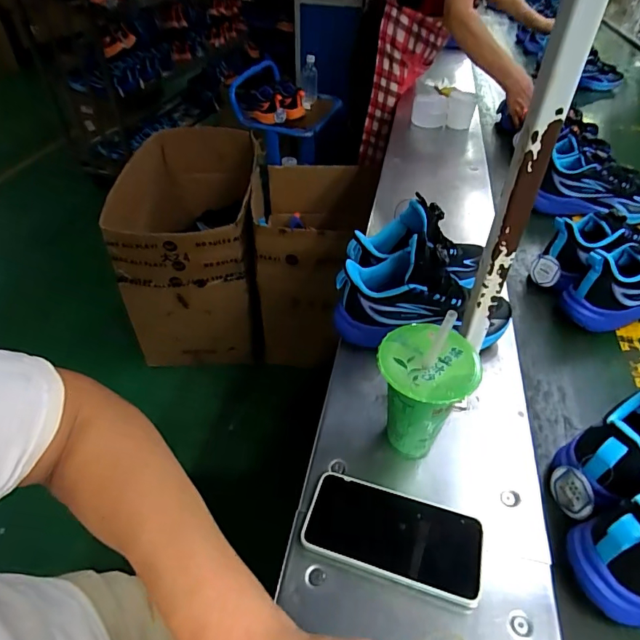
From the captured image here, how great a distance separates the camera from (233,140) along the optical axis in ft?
5.02

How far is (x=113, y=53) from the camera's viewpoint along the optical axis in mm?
1878

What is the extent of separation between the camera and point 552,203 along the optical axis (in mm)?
882

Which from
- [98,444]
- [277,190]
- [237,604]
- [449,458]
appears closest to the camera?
[237,604]

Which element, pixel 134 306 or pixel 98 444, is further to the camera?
pixel 134 306

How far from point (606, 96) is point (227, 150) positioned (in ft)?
4.41

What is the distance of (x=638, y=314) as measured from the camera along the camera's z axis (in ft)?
2.12

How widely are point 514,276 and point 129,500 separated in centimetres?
67.3

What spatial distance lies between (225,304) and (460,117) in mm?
822

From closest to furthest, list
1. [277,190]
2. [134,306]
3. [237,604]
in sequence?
[237,604] < [134,306] < [277,190]

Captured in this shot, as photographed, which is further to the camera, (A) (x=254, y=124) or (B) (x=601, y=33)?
(B) (x=601, y=33)

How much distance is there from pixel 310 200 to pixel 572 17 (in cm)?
125.9

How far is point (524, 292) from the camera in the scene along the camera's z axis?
73.2cm

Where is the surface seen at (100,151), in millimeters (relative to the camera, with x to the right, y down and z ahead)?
(-1074, -825, 2154)

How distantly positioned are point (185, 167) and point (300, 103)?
1.610 feet

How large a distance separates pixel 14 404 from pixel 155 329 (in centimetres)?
116.1

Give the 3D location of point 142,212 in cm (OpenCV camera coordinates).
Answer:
(-73.3, -44.7, 183.8)

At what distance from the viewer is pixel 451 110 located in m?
1.16

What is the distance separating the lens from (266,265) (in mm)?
1232

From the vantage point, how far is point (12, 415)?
0.25 metres

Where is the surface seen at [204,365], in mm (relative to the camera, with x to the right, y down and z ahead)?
(-368, 142, 1444)

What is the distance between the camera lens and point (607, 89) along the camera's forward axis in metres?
1.52

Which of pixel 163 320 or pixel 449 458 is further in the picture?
pixel 163 320
